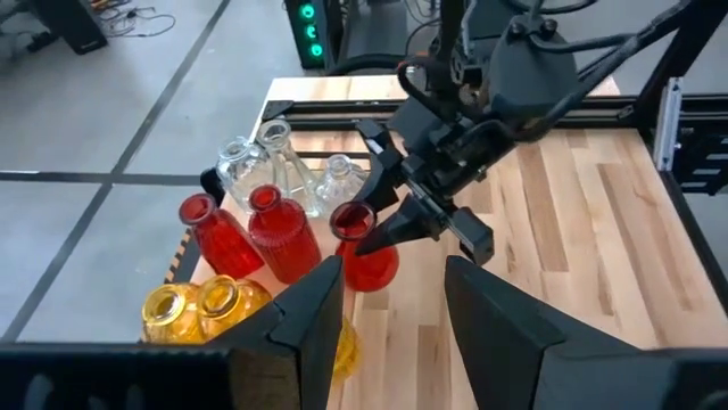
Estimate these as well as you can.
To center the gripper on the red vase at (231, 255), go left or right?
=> left
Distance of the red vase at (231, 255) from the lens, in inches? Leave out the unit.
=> 15
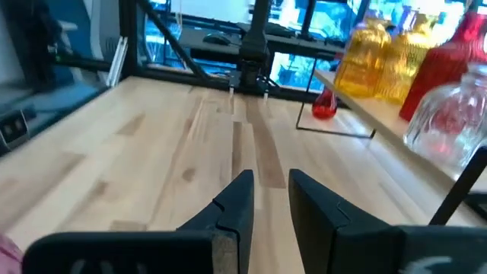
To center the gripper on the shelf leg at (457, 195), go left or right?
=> right
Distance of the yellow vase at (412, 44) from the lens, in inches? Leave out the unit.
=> 14
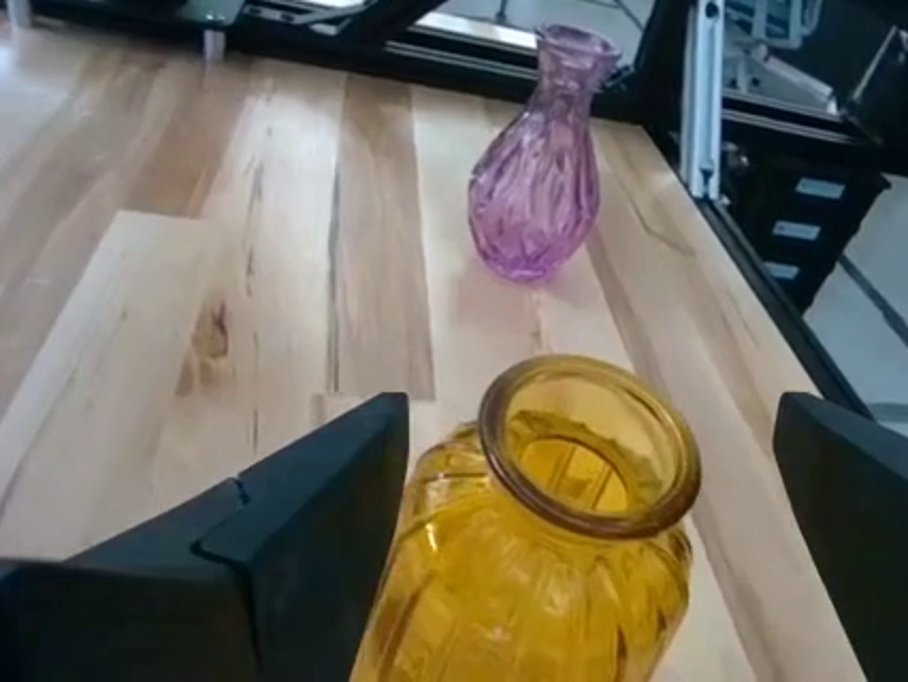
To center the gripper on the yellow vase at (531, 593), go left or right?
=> left
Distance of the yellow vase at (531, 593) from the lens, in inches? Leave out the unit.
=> 4
